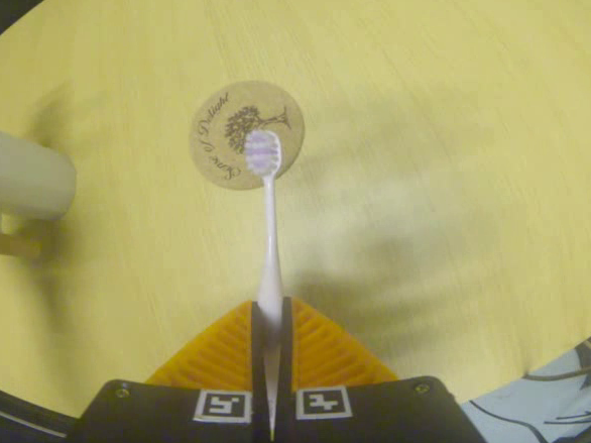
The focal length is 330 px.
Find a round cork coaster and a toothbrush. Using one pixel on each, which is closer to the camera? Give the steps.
Round cork coaster: pixel (252, 104), depth ≈ 27.8 cm
Toothbrush: pixel (270, 170), depth ≈ 15.3 cm
Compare the depths: 15.3 < 27.8
Closer to the camera: toothbrush
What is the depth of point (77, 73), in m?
0.373
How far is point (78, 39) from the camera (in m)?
0.393
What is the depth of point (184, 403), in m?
0.068
